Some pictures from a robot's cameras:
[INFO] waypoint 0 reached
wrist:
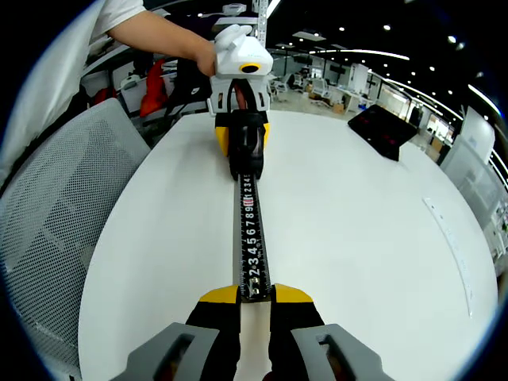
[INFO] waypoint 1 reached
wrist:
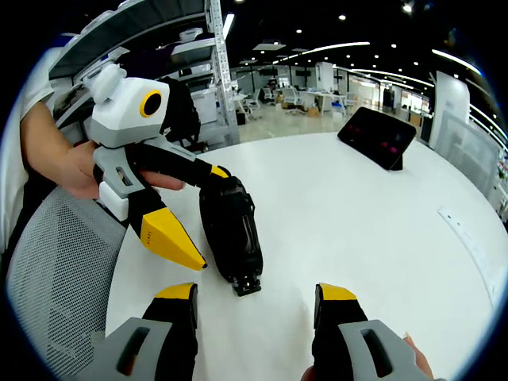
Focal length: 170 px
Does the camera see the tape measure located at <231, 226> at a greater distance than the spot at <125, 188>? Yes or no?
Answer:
Yes
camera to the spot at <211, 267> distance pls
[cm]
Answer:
17.7 cm
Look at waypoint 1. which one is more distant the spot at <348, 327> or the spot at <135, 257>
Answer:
The spot at <135, 257>
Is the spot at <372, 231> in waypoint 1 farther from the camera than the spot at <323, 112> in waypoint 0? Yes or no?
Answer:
No
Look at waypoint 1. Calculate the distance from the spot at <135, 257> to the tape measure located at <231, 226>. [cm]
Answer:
17.8 cm
